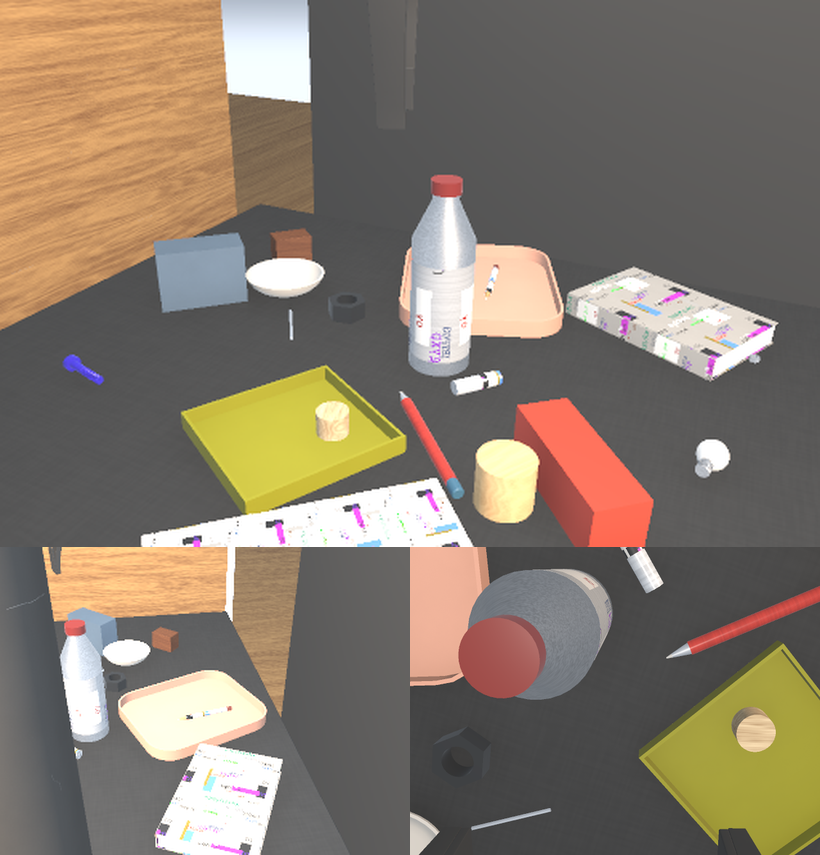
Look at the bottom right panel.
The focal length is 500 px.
Question: Judge whether the tray near (776, 779) lies more than 600 mm away from the camera.
Answer: No.

Question: Depth of the pen near (770, 614) from the viewer? In mm, please.
Answer: Approximately 358 mm.

Question: Looking at this photo, would you say the battery near (642, 567) is nearer to the camera than the bottle near (519, 647)?
Answer: No.

